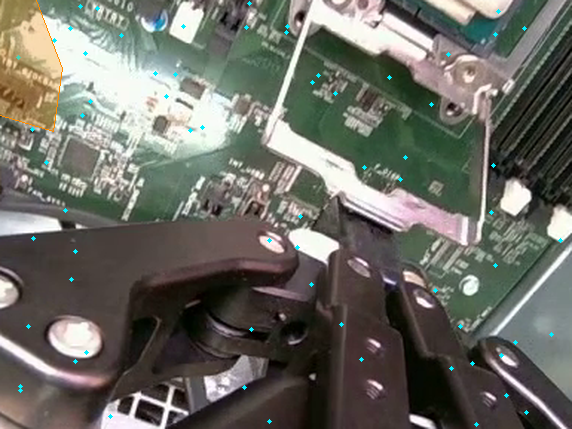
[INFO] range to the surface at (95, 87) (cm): 19.1
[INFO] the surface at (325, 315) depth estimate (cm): 10.1
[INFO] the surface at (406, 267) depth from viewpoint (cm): 14.9
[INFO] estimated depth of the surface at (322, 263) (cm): 12.9
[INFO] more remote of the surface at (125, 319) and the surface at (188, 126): surface at (188, 126)
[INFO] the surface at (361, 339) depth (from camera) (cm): 9.2
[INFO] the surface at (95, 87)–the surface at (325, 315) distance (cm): 12.6
